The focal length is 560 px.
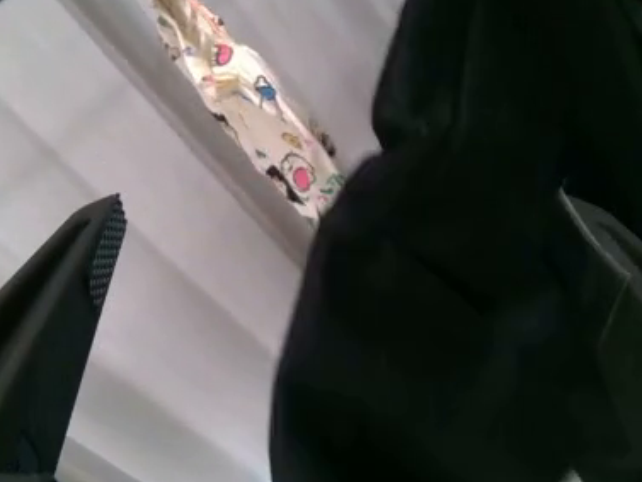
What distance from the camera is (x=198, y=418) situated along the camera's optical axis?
1152mm

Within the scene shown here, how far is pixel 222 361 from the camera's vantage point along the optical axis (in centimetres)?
114.0

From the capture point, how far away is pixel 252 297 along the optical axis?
1144 millimetres

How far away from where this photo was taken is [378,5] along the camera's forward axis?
3.852 ft

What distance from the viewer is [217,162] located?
1.03 meters

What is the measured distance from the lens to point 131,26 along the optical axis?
0.87 m

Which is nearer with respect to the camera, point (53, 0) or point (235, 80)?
point (235, 80)

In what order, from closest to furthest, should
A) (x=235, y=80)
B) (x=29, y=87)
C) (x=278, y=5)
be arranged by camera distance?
(x=235, y=80) → (x=29, y=87) → (x=278, y=5)

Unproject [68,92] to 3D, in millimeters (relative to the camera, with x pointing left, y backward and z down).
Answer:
(388, -822, -228)

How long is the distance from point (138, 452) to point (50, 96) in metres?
0.70

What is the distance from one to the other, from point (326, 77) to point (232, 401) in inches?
27.99

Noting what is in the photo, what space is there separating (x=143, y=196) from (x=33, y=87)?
0.25m

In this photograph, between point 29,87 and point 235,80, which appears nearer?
point 235,80

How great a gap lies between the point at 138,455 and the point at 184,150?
61.6cm

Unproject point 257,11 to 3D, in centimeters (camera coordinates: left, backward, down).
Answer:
(11.8, -101.0, -42.8)

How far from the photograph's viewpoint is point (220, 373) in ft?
3.75

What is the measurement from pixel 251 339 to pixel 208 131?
1.473 feet

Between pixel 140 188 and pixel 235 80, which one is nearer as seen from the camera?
pixel 235 80

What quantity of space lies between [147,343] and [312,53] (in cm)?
65.2

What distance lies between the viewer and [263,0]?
1.01 m

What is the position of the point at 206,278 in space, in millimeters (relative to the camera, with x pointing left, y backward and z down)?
(222, -1066, 72)

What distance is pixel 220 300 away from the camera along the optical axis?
110.0 centimetres

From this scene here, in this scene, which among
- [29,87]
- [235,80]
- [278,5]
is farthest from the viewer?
[278,5]
